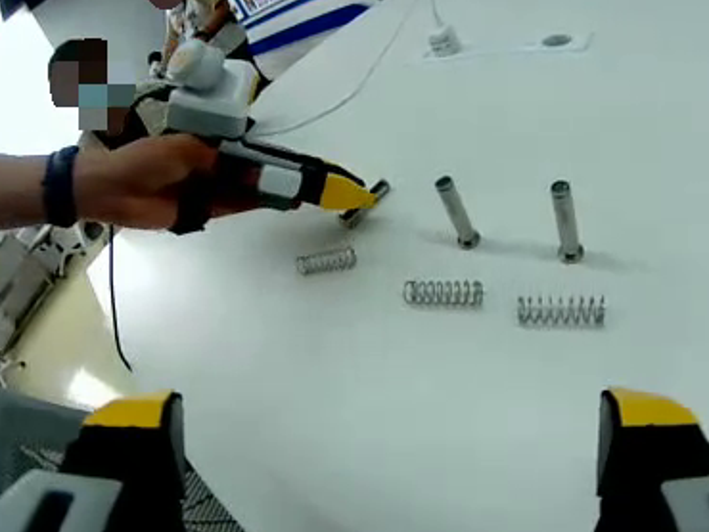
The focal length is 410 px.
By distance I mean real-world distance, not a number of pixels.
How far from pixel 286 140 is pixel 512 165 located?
37.3 cm

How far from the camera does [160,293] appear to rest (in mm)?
458

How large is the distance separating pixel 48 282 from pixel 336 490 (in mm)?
4508

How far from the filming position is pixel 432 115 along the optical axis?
42.1 centimetres

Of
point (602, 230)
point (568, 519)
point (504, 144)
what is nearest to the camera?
point (568, 519)

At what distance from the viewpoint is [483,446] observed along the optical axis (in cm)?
18.5

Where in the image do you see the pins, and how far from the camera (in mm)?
(453, 213), 257 mm

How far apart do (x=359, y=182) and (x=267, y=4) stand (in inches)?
136.96

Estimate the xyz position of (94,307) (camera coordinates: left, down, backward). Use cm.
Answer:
(187.3, 36.0, -247.8)

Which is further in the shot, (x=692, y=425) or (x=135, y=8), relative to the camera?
(x=135, y=8)

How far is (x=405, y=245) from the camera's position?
310 millimetres

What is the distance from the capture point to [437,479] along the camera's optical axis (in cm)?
18.5

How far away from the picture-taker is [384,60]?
623 mm

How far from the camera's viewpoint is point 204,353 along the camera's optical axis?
0.34m

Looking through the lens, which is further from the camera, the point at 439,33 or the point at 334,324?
the point at 439,33

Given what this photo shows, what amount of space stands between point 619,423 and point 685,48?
1.465 ft

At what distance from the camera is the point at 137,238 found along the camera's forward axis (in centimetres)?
63.8

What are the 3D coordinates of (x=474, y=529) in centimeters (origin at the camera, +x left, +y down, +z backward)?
(-5.3, 13.0, -15.9)
